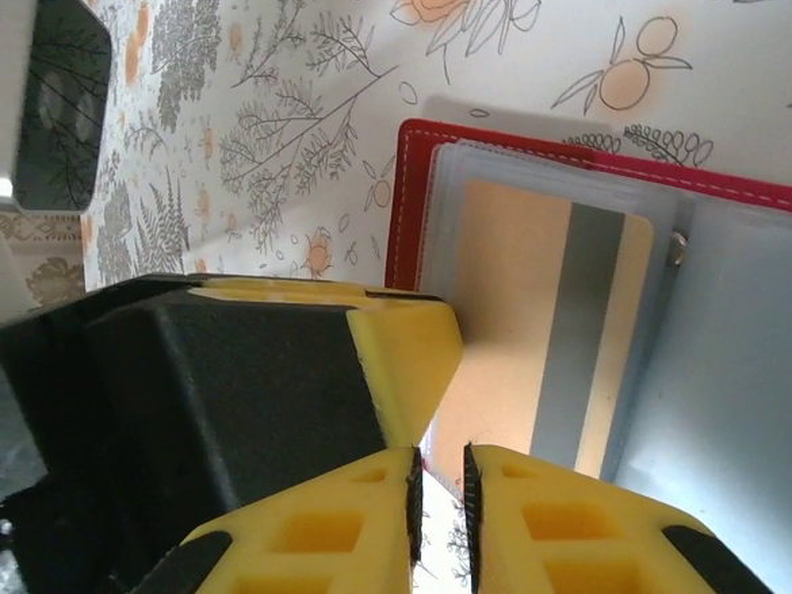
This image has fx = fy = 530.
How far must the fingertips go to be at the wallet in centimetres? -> Roughly 5.2 centimetres.
